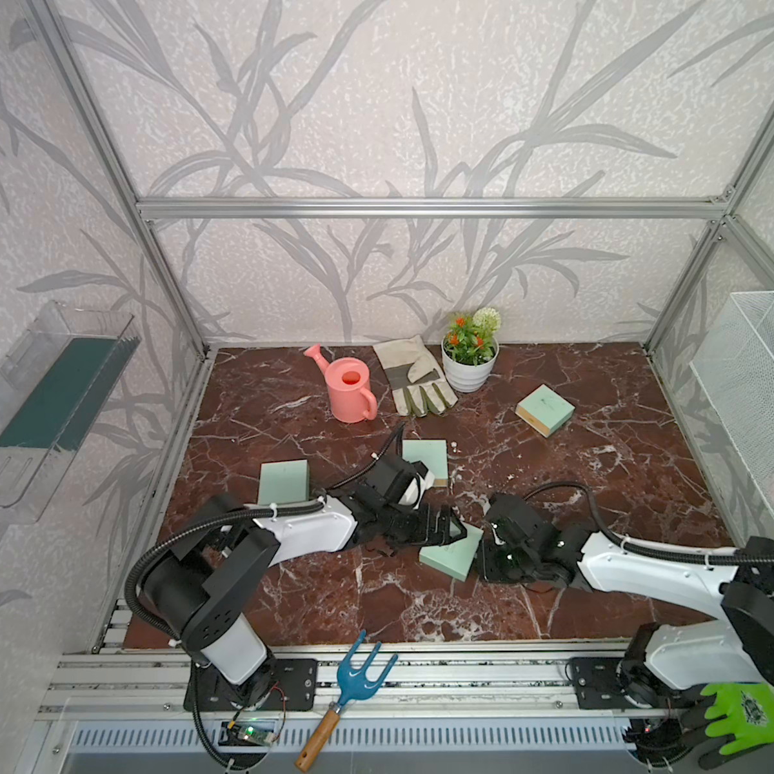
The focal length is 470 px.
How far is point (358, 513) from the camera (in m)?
0.66
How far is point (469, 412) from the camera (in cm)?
110.3
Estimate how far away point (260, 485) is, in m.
0.94
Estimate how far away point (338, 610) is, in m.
0.83
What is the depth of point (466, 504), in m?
0.95
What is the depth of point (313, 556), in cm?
88.9
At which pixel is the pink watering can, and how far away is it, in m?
(351, 400), 1.023 m
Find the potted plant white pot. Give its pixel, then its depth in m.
(470, 346), 1.023 m
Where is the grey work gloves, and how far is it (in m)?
(419, 389), 1.129 m
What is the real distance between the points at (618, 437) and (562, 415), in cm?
13.4
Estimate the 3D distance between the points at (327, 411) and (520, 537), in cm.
56.9
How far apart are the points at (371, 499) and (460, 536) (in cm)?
20.1
